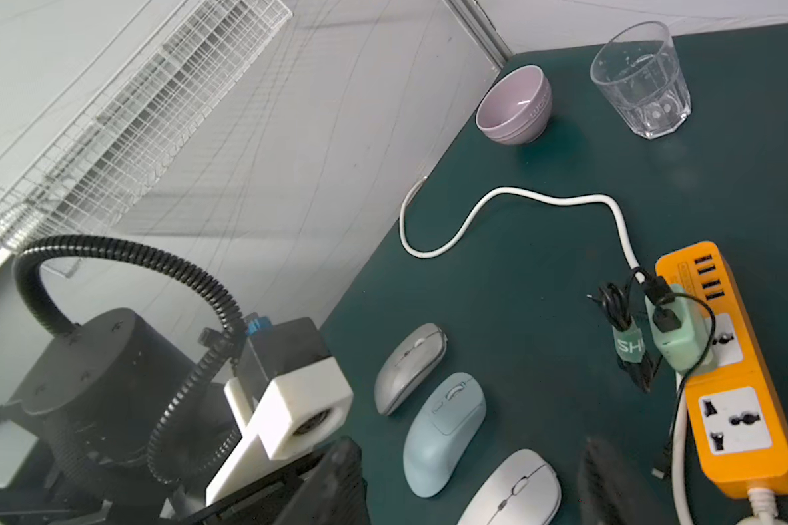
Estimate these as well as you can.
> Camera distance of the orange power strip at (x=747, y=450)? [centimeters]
about 26.6 cm
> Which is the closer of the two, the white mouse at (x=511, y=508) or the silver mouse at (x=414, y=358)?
the white mouse
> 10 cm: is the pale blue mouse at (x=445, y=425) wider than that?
no
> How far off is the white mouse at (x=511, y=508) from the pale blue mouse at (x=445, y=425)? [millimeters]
about 94 mm
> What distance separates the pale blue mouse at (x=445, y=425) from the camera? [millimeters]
about 420 mm
